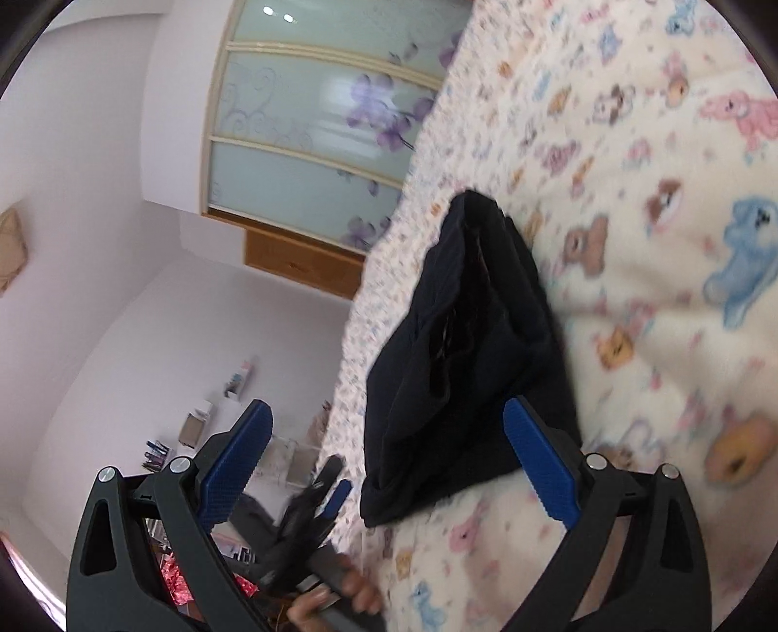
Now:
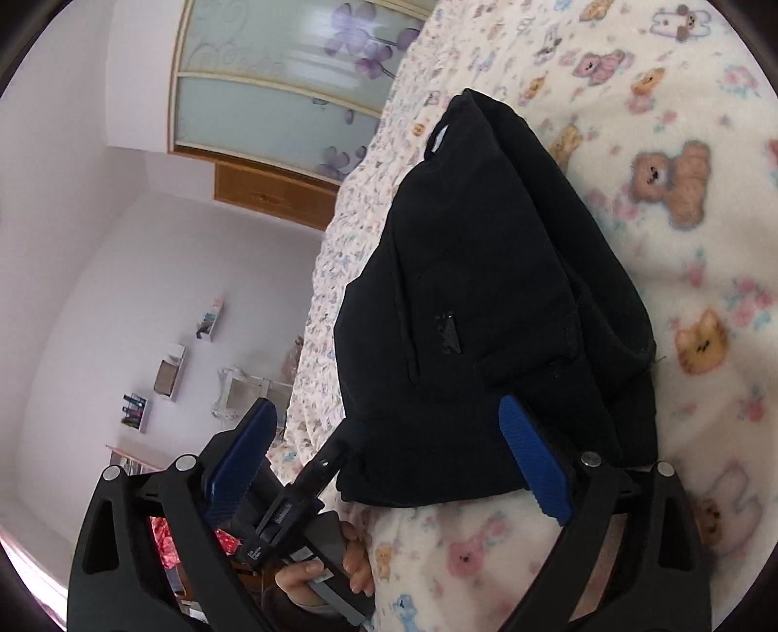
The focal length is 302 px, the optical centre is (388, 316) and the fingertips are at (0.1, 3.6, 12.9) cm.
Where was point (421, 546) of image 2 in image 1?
[432, 538]
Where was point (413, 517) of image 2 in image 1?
[427, 520]
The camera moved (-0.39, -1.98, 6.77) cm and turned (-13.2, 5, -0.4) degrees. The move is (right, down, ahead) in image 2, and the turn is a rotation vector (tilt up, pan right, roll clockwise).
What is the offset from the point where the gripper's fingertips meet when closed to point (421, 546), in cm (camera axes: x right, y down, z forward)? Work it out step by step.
Match in image 1: (432, 538)
Lens distortion: large, but it has little effect on this depth
Corrected for the turn = (432, 538) rotated by (13.2, -5, 0.4) degrees = (400, 444)
Disparity in y = 444 - 546 = -102 px
Pixels from centre = 444 - 316 = 128 px
Depth = (focal length * move down - pixels from centre * move ahead) / disparity = (302 * (-1.98) - 128 * 6.77) / (-102) = (-597.96 - 866.56) / (-102) = -1464.52 / (-102) = 14.4 cm
Right of the camera ≈ 2.0 cm
Down from the camera ≈ 14.0 cm
From the fingertips = (right, down, depth) - fingertips = (2.0, 14.0, 14.4) - (0.1, 3.6, 12.9) = (1.9, 10.4, 1.5) cm
Between the fingers? no
